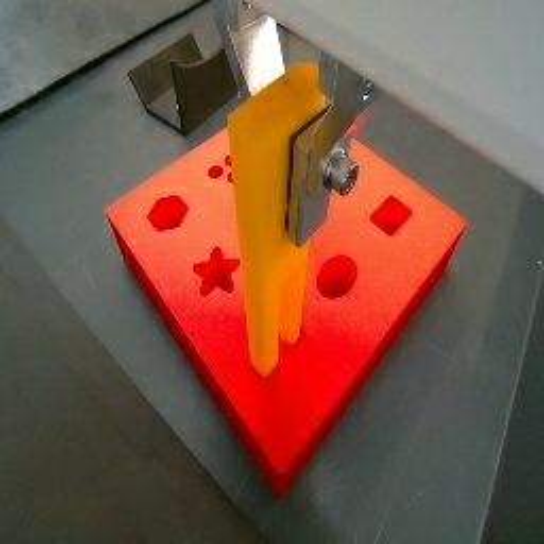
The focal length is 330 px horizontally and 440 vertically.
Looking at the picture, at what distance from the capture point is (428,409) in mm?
257

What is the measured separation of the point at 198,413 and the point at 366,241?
16.9 cm

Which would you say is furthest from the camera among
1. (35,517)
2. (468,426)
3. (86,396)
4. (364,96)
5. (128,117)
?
(128,117)

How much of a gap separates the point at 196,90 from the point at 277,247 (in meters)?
0.34

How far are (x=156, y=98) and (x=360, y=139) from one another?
28.6 cm

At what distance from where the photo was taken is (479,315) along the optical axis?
29.8cm

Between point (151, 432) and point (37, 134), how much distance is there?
0.38m

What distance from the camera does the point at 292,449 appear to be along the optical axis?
0.642 ft

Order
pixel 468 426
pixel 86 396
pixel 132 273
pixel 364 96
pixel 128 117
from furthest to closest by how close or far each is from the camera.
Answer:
pixel 128 117 > pixel 132 273 > pixel 468 426 > pixel 86 396 > pixel 364 96

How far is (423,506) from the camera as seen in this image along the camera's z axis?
0.736ft

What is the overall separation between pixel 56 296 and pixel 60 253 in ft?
0.19

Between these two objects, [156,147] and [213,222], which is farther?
[156,147]

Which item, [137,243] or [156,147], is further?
[156,147]

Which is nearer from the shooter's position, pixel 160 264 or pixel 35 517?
pixel 35 517

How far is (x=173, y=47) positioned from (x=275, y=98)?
453 mm

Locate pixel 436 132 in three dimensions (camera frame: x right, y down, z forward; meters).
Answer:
(0.225, -0.140, 0.434)

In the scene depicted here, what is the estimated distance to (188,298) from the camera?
0.25 meters

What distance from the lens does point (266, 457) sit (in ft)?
0.65

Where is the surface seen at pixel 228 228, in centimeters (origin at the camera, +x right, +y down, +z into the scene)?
(-3.2, -2.9, 28.2)

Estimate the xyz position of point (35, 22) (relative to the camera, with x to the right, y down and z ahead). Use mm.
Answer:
(-338, -277, 484)

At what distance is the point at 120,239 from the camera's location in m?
0.29

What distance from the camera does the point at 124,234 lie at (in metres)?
0.28

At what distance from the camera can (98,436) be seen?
0.20 metres
